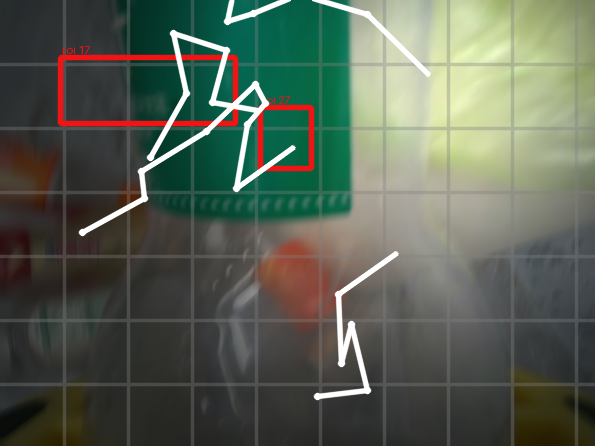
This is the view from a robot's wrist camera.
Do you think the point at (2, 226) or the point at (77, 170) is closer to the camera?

the point at (2, 226)

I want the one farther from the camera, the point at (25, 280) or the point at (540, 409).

the point at (25, 280)

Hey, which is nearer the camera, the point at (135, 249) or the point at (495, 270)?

the point at (135, 249)

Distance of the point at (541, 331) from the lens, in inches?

approx. 19.7 inches

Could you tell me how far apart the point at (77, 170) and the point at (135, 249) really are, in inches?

approx. 5.4 inches

